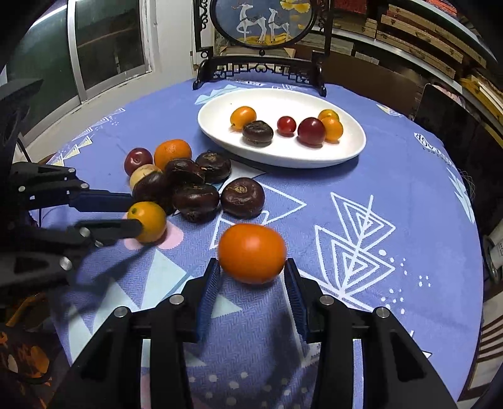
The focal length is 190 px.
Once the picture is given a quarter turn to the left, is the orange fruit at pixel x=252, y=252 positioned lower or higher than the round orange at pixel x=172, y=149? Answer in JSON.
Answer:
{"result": "higher"}
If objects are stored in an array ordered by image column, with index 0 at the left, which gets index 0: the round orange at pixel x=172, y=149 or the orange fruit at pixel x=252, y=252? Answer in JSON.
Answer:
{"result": "the round orange"}
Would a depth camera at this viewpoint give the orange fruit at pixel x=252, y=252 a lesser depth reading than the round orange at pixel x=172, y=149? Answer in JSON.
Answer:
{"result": "yes"}
